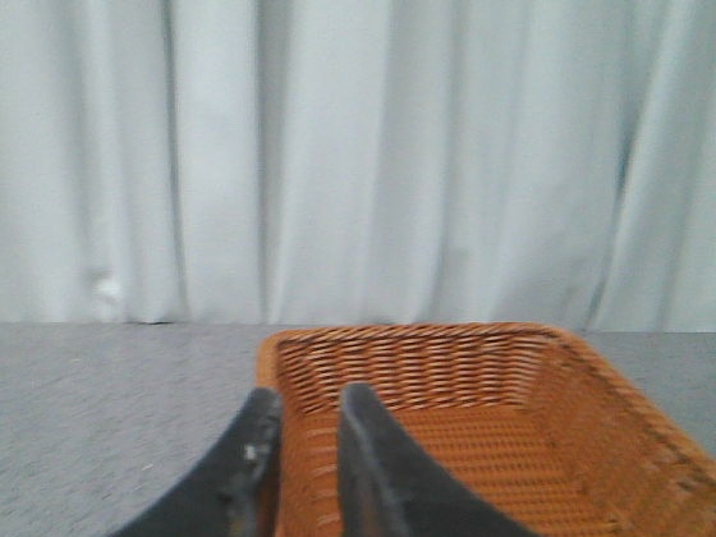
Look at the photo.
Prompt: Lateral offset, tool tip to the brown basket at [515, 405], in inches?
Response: right by 6.5in

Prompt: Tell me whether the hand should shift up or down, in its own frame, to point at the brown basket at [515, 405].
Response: down

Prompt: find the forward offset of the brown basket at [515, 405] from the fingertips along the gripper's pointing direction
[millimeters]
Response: ~321mm

